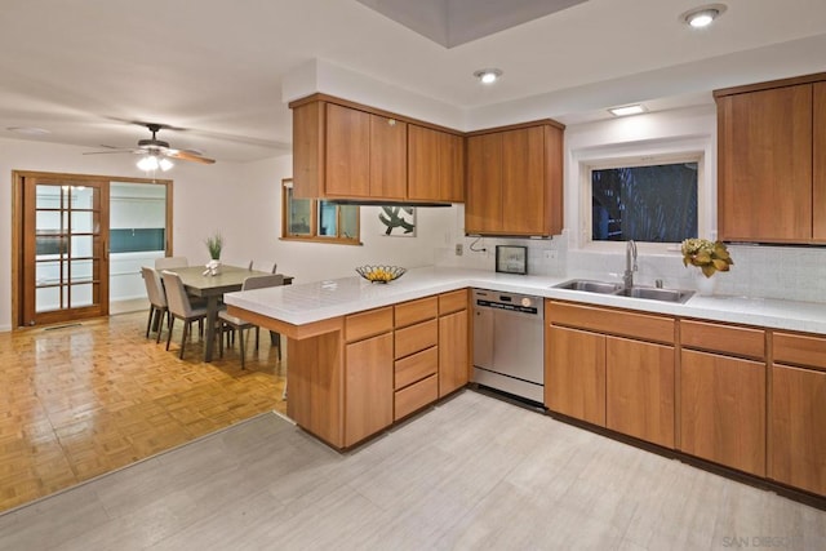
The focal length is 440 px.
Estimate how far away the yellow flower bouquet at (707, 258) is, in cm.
263.3
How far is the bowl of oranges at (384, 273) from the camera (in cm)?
322.7
